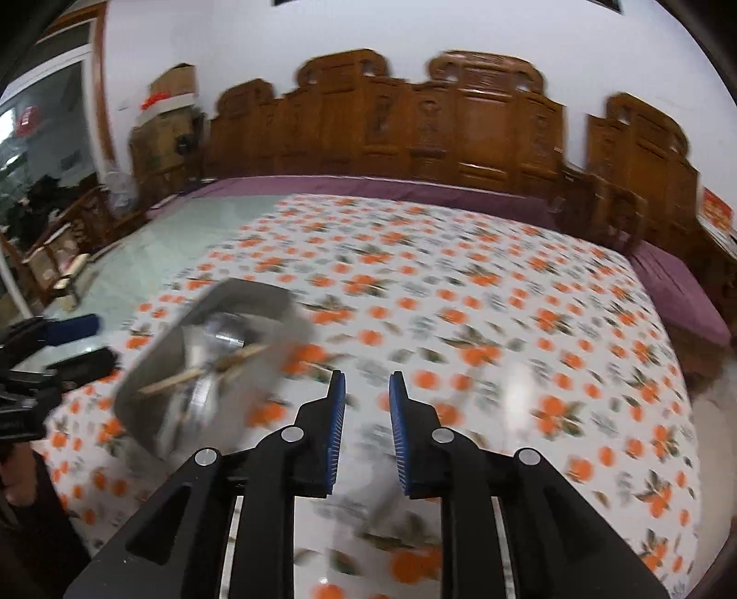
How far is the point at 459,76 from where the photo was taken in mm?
856

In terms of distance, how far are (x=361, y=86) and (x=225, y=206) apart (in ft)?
2.972

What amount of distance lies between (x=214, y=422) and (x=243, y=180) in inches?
62.98

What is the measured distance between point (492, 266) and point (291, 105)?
57.15 inches

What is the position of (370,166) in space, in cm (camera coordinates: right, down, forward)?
(1.4, -67.4, 120.2)

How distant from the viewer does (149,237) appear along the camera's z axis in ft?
2.072

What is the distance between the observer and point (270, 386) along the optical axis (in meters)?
0.249

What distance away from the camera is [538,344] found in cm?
27.8

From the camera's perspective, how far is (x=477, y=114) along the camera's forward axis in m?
0.911

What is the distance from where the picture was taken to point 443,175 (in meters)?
1.088

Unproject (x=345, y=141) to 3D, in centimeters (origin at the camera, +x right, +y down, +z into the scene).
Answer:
(-10.5, -81.7, 119.5)

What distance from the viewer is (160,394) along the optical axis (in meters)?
0.230

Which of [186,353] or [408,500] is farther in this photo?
[186,353]

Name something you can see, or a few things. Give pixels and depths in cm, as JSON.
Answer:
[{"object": "tray", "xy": [152, 369], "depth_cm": 22.8}, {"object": "chopstick", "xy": [203, 371], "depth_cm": 24.8}]

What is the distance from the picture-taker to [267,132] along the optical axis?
1327 mm

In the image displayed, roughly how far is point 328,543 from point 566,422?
0.229 meters

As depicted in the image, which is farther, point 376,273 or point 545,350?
point 376,273

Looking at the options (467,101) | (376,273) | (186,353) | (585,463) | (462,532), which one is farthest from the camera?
(467,101)
